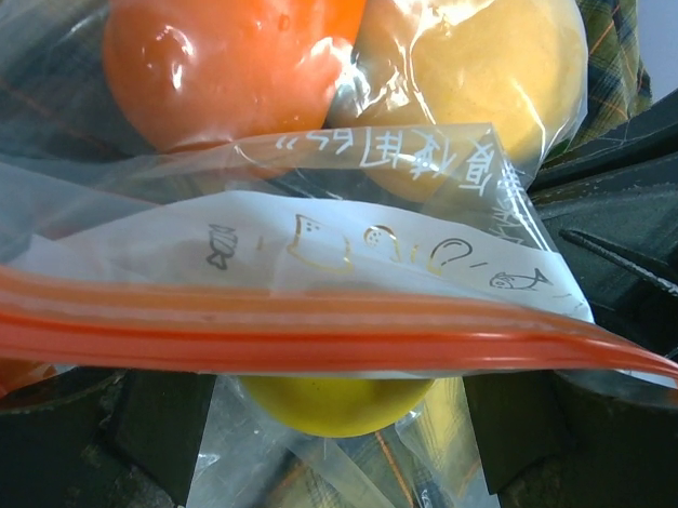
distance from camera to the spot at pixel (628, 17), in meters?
0.42 m.
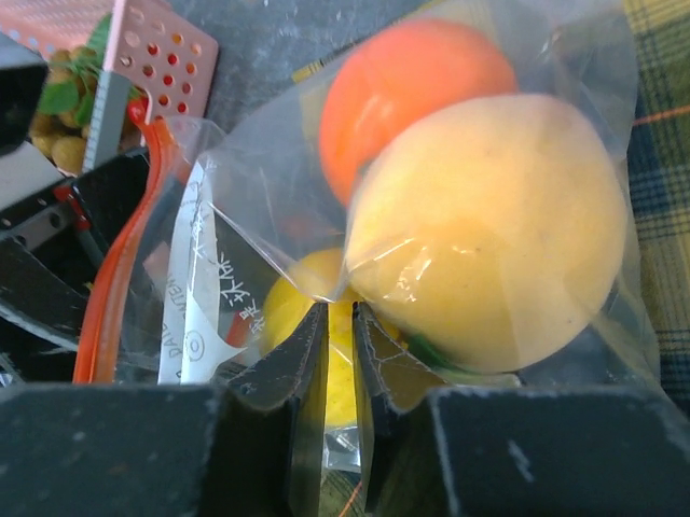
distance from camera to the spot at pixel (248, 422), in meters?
0.04 m.
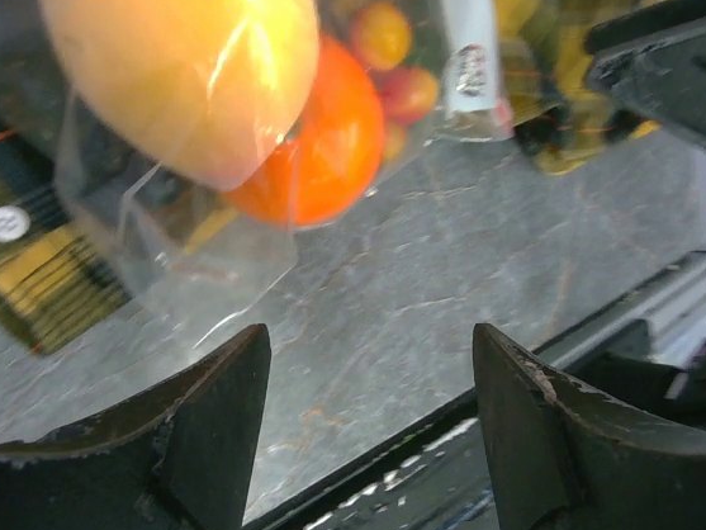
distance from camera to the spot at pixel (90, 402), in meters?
0.21 m.
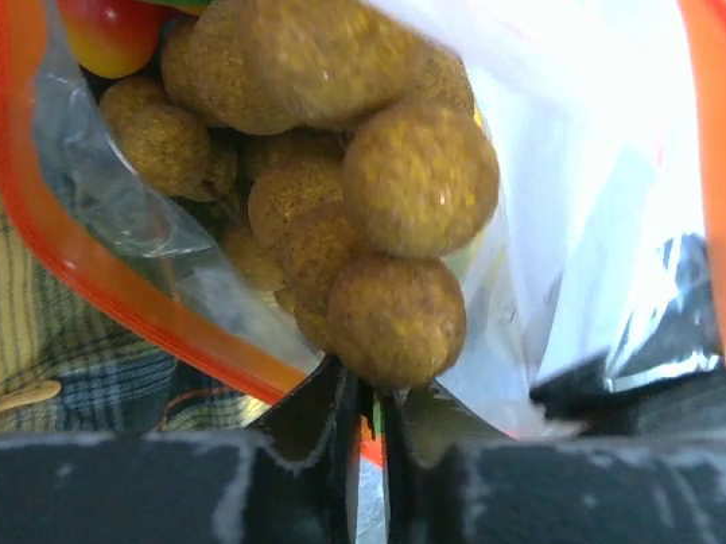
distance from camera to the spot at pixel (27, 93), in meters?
0.12 m.
